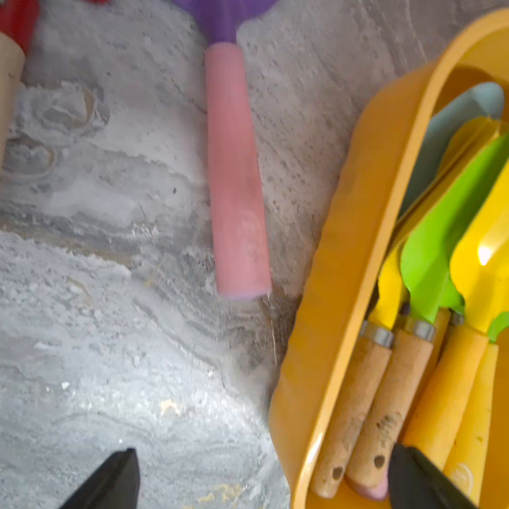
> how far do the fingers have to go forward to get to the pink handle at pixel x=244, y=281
About 0.065 metres.
